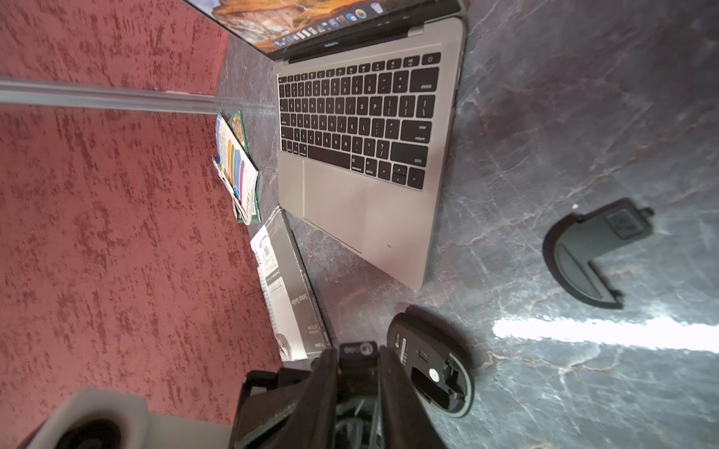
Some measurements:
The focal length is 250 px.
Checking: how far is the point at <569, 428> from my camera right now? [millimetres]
~179 millimetres.

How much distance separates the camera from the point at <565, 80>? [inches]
~5.8 inches.

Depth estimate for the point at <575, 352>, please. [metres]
~0.168 metres.

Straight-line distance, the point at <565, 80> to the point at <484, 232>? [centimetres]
~10.3 centimetres.

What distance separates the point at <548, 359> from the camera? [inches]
~7.1 inches.

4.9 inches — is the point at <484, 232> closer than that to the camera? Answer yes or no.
No.

